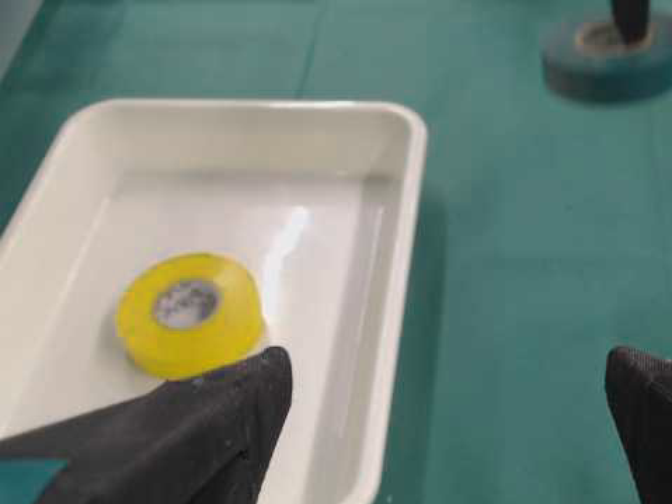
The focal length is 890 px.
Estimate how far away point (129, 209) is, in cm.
56.4
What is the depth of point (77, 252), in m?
0.539
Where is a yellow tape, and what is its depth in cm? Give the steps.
Location: (188, 319)
Opposite edges: (120, 338), (257, 292)
Apparent size = √((257 − 120)² + (338 − 292)²) = 145 px
Physical size ≈ 7.5 cm
Distance from the camera = focal length × physical size / apparent size = 890 × 7.5 / 145 = 46.0 cm
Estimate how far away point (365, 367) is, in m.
0.457
